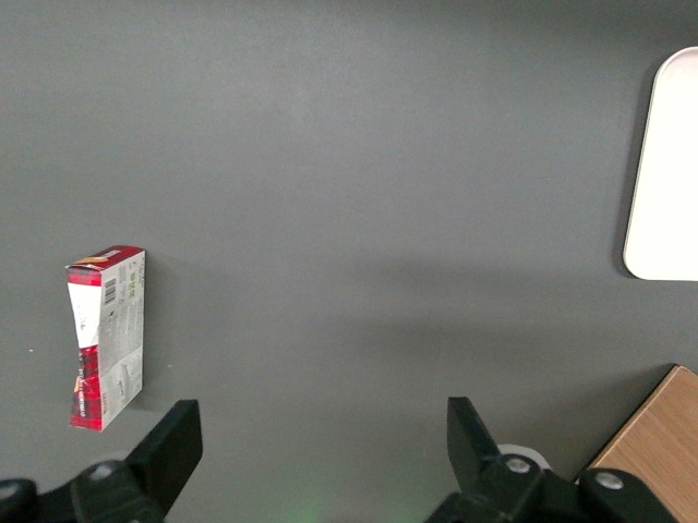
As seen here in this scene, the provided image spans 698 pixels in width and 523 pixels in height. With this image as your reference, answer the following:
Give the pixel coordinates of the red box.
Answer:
(107, 339)

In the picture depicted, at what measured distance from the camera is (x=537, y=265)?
1.778 feet

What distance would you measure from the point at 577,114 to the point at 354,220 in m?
0.29

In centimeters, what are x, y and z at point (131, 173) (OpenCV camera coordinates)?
(-28.2, -12.0, 53.8)

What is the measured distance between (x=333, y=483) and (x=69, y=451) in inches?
16.23

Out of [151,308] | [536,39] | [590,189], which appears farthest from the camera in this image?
[151,308]

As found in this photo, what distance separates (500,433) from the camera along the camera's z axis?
23.91 inches

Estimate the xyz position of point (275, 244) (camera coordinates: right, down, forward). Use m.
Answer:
(-0.100, -0.030, 0.552)

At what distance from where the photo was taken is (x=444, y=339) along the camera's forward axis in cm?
57.4

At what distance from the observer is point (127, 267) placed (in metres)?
0.52

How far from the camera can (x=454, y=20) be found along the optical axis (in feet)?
1.56

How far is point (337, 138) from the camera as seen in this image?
515 mm

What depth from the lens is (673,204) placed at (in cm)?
51.0

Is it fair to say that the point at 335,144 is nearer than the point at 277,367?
Yes

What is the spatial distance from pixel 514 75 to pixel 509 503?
0.51 metres

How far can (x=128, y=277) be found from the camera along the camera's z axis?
0.53 m

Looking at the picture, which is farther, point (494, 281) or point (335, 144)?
point (494, 281)

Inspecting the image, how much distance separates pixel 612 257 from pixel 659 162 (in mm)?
122
